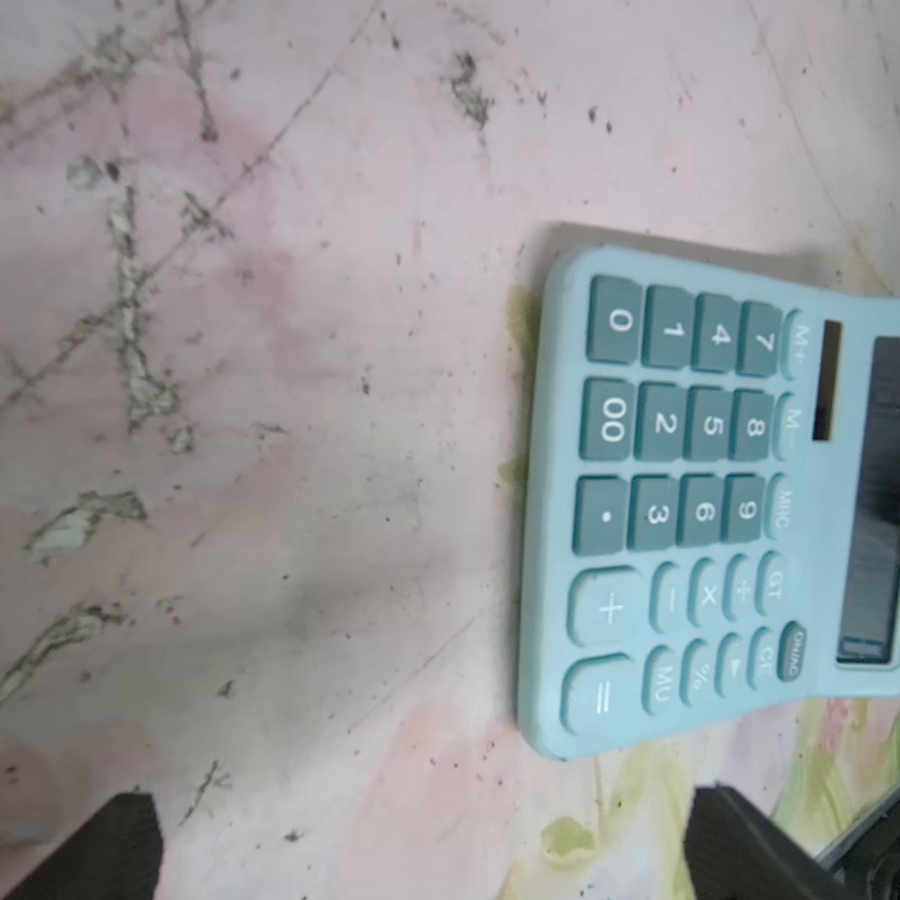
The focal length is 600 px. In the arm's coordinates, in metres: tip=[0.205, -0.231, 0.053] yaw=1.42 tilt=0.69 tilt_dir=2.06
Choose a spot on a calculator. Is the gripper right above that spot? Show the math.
Calculator: pixel (718, 508)
Where the gripper would land: (323, 727)
Gap right in the image ≈ 0.104 m
Gap up in the image ≈ 0.039 m
Image right, in the arm's axes = (cos(yaw), sin(yaw)) = (cos(1.42), sin(1.42)) = (0.150, 0.989)
Image up, in the arm's axes = (-sin(yaw), cos(yaw)) = (-0.989, 0.150)
Move = gap right × image right + gap up × image up = 0.104 × (0.150, 0.989) + 0.039 × (-0.989, 0.150) = (-0.023, 0.109) m
Goal = tip + move = (0.205, -0.231) + (-0.023, 0.109) = (0.182, -0.122) m
Distance to move = √((-0.023)² + 0.109²) = 0.111 m
Lined up (within 0.02 m)? 0.111 ≥ 0.02, so no
